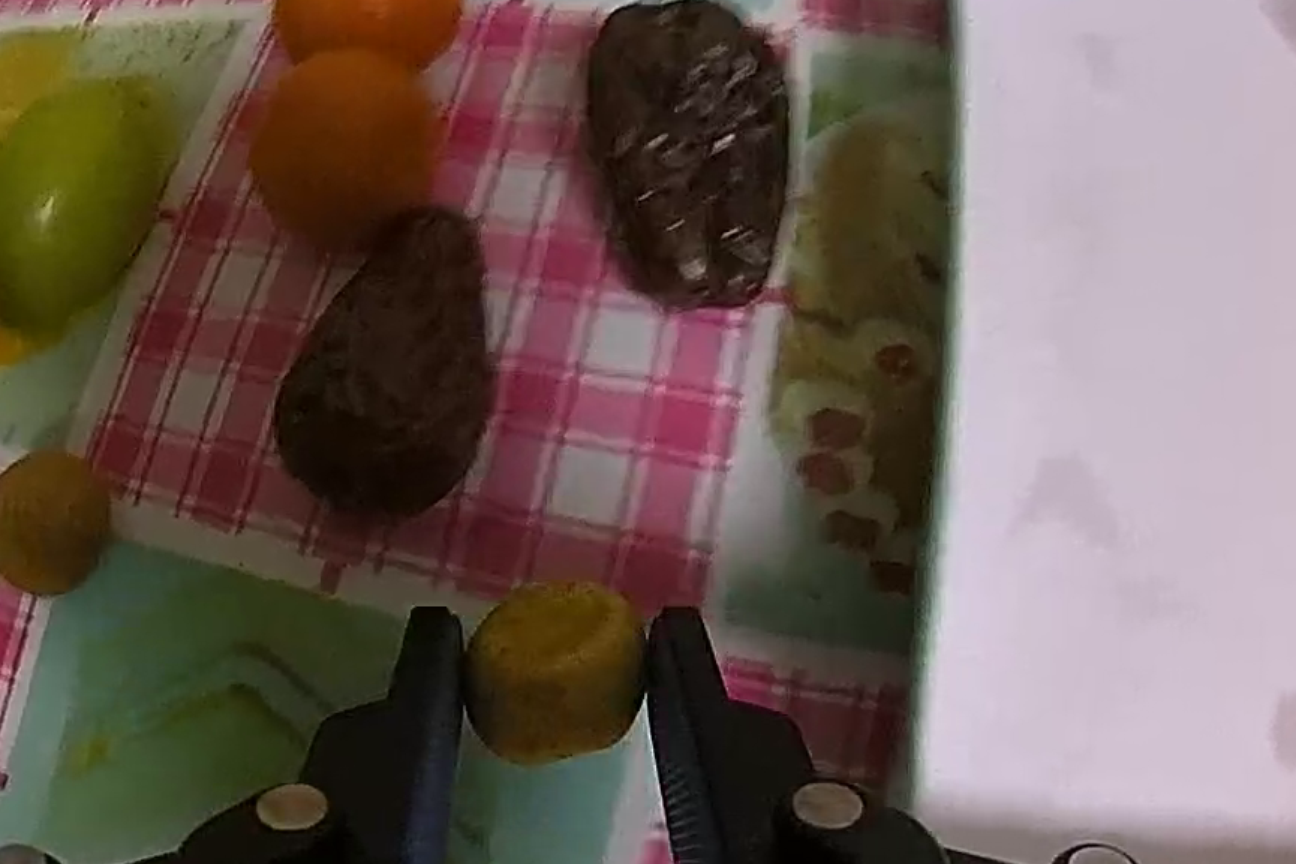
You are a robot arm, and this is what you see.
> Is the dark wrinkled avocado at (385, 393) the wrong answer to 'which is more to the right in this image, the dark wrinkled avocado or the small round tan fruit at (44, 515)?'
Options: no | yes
no
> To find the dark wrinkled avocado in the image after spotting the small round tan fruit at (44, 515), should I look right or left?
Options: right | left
right
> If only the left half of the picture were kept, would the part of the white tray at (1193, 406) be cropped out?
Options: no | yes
yes
